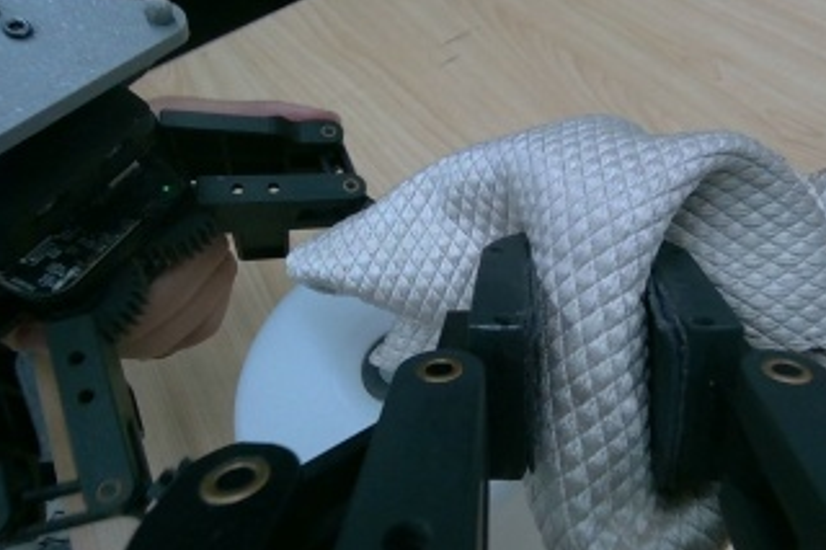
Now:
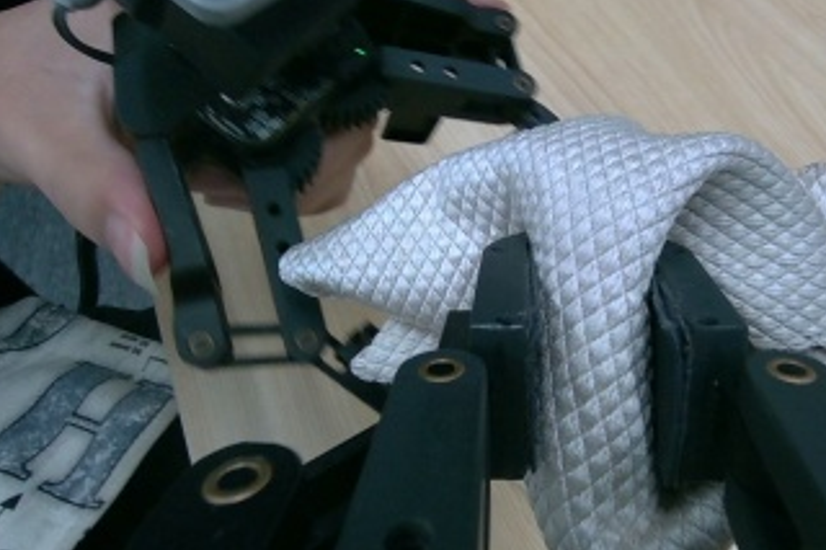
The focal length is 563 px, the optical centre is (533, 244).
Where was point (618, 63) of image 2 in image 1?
[505, 134]
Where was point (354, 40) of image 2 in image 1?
[162, 177]
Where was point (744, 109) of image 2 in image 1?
hidden
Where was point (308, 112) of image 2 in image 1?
[113, 255]
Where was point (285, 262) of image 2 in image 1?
moved
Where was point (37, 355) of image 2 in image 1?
out of view
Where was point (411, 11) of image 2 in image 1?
[225, 140]
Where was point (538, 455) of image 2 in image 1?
on the gripper
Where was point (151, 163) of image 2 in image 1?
out of view
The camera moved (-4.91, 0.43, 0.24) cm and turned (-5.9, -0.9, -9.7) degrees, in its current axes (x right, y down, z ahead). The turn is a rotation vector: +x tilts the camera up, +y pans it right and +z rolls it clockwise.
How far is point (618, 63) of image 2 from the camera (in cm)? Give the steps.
Match in image 1: (505, 134)
Lens distortion: small
With the camera's turn undone = (505, 134) rotated by (5.9, 0.9, 9.7) degrees = (538, 70)
Parallax in x = 538 − 618 = -80 px
Pixels from centre = 538 − 533 = 5 px
Depth = (focal length × move right − pixels from centre × move ahead) ÷ parallax = (563 × (-4.91) − 5 × 0.24) ÷ (-80) = (-2764.33 − 1.2) ÷ (-80) = -2765.53 ÷ (-80) = 34.6 cm
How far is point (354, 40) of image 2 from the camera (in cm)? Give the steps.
Match in image 1: (162, 177)
Lens distortion: small
With the camera's turn undone = (162, 177) rotated by (5.9, 0.9, 9.7) degrees = (188, 56)
Parallax in x = 188 − 354 = -166 px
Pixels from centre = 188 − 533 = -345 px
Depth = (focal length × move right − pixels from centre × move ahead) ÷ parallax = (563 × (-4.91) − (-345) × 0.24) ÷ (-166) = (-2764.33 − (-82.8)) ÷ (-166) = -2681.53 ÷ (-166) = 16.2 cm
